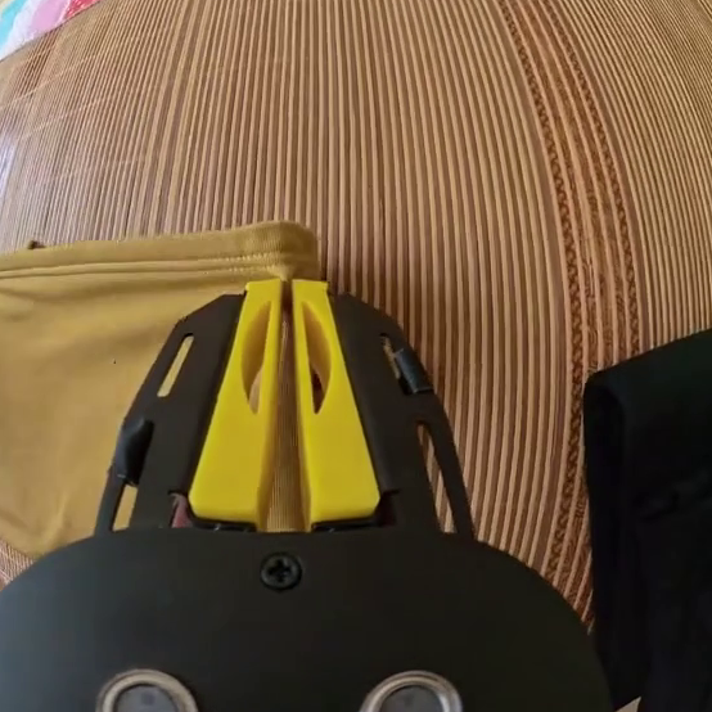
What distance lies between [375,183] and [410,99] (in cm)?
8.4

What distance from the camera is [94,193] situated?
275 millimetres

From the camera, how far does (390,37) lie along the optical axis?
9.81 inches

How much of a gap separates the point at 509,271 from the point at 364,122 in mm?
161

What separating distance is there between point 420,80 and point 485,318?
0.662 ft

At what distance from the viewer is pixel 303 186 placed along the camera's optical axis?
256 mm

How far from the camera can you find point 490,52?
0.776 ft

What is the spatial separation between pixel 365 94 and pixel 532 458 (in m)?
0.309

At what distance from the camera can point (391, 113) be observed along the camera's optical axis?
9.81 inches

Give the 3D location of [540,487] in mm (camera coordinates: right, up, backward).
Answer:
(135, -97, -243)

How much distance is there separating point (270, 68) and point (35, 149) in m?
0.342

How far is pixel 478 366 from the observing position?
24.7 centimetres

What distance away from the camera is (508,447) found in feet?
0.803

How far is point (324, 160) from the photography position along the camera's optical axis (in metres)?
0.254

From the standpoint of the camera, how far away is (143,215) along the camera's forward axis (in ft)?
0.884

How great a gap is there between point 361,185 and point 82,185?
0.298 meters

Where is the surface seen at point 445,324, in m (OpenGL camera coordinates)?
(0.063, 0.021, -0.250)

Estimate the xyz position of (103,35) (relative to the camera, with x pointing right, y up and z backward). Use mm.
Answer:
(-328, 431, -274)
